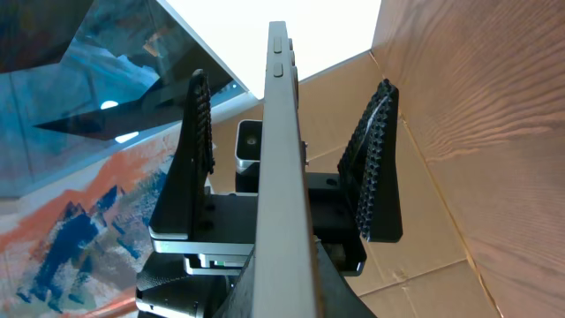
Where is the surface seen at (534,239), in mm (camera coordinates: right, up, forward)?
(373, -120, 416)

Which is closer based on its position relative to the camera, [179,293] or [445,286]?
[179,293]

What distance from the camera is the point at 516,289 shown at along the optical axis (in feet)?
1.755

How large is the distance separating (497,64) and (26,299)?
129.5 cm

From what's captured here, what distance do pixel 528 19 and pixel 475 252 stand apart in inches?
22.37

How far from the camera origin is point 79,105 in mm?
625

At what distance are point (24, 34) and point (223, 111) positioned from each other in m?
0.492

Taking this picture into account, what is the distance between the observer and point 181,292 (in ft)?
0.684

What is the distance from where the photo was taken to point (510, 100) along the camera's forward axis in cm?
34.2

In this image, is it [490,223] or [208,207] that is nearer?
[208,207]

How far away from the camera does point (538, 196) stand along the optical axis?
0.367 metres

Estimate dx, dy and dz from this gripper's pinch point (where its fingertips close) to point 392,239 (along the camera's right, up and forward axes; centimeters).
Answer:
(5.6, -0.6, 4.6)

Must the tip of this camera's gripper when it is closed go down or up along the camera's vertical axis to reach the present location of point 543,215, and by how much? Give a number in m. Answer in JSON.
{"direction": "down", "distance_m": 0.042}

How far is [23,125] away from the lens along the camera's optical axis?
62.3cm

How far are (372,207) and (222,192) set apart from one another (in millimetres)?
734

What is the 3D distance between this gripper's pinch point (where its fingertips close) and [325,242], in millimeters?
84

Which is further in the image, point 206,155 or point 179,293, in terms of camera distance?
point 179,293

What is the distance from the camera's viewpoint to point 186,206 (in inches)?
5.28

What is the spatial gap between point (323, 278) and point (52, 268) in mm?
1124

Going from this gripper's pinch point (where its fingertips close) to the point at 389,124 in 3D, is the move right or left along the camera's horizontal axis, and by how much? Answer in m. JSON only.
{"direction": "right", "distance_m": 0.052}

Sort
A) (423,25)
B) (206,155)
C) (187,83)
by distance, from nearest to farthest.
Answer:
(206,155), (423,25), (187,83)

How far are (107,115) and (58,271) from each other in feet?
1.808

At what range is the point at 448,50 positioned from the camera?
1.400ft

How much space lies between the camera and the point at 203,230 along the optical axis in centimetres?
14.4

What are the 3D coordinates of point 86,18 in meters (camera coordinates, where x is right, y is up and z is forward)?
(-0.296, 0.212, 0.433)

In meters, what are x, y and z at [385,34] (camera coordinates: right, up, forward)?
(0.239, 0.277, 0.644)

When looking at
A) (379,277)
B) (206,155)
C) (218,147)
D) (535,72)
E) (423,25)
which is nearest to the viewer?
(206,155)
